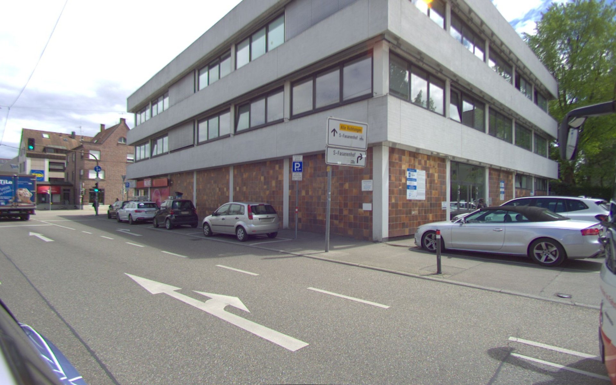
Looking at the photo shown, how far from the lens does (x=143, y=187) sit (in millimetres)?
30665

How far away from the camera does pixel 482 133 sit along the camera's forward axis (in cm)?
1639

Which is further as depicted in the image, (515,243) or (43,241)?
(43,241)

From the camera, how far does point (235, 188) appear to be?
18923 millimetres

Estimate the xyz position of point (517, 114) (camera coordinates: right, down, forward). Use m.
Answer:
(14.04, -4.86, 20.92)

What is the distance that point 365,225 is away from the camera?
38.9 feet

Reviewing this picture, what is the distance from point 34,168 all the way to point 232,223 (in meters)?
70.0

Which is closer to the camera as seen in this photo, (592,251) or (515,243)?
(592,251)

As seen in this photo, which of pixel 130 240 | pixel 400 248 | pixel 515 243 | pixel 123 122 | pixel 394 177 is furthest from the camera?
pixel 123 122

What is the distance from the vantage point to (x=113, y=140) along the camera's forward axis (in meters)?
51.6

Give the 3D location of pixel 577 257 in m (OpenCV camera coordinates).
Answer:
(6.01, 1.40, 7.01)

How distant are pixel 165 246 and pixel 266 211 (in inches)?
154

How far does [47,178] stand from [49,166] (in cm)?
240

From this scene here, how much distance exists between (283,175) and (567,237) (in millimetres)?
11109

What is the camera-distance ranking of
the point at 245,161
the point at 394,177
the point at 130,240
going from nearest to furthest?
1. the point at 394,177
2. the point at 130,240
3. the point at 245,161

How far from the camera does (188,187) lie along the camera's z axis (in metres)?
23.9

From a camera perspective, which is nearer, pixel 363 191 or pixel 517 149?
pixel 363 191

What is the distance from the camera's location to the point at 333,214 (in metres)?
13.0

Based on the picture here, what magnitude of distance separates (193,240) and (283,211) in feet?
14.3

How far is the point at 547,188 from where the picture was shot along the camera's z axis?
95.3 feet

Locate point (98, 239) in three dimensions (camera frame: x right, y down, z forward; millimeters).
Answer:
(-8357, 1887, 13041)

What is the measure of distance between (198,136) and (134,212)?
6764 millimetres

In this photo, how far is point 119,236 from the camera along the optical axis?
1436 centimetres
